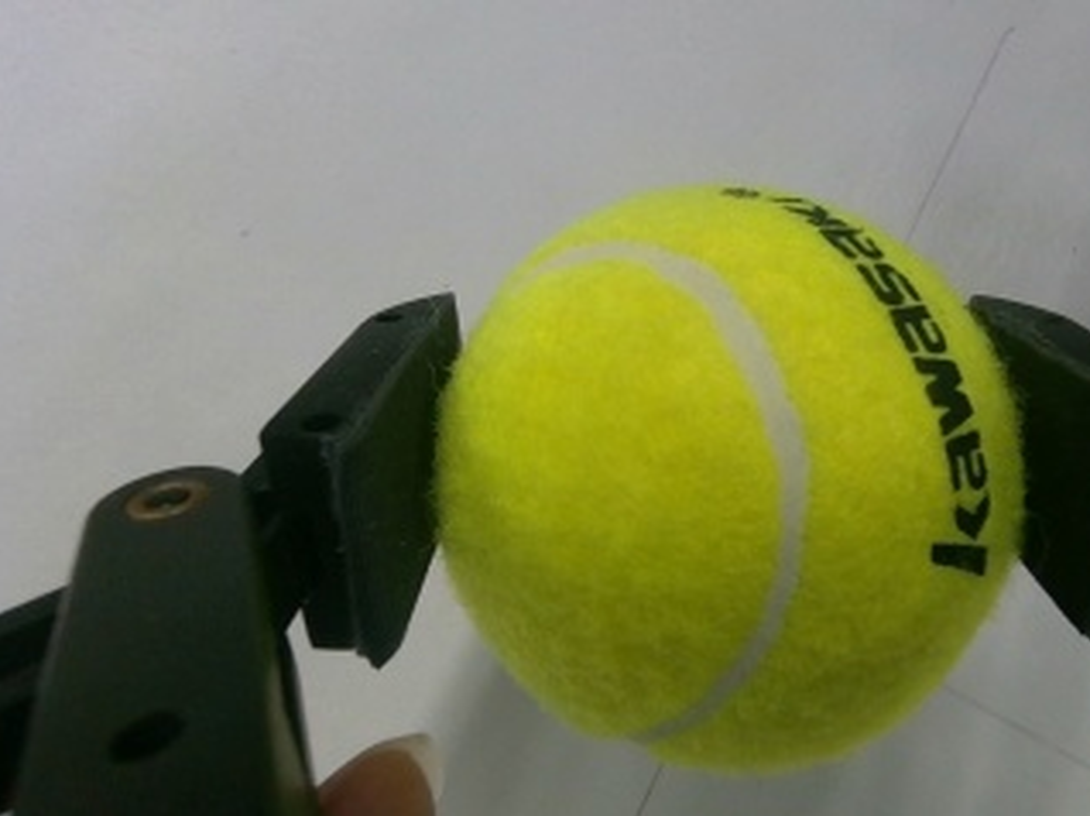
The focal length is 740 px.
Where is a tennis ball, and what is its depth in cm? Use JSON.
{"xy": [735, 488], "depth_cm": 7.3}
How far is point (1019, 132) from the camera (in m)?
0.22
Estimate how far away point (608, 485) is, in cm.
7.5
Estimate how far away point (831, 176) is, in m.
0.20
